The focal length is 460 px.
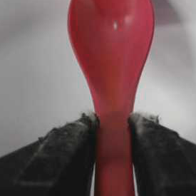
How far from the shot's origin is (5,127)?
21.9cm

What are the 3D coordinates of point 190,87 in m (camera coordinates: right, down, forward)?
(0.044, -0.005, 0.221)

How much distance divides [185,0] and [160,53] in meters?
0.03

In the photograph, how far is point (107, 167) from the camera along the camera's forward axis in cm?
15.4

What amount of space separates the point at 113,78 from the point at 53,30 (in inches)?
2.78

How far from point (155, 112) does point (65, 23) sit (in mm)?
62

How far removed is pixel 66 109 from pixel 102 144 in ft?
0.26

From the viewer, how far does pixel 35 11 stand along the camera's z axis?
8.79 inches

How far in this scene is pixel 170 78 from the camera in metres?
0.23

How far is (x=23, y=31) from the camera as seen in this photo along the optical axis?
8.90 inches

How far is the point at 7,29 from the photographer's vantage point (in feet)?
0.72

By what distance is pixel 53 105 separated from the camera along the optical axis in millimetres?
235

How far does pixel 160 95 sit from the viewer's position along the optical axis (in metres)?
0.23

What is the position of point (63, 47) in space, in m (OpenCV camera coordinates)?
(-0.017, -0.025, 0.232)

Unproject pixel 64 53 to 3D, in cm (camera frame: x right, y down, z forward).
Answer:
(-1.7, -2.2, 23.3)

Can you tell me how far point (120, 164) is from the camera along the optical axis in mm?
154
